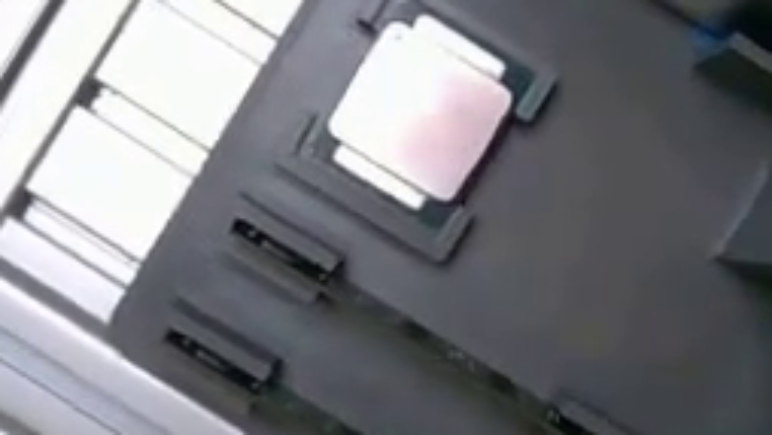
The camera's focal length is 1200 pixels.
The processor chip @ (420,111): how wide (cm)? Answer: 4.2 cm
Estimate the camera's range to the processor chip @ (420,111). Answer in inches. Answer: 13.3 in
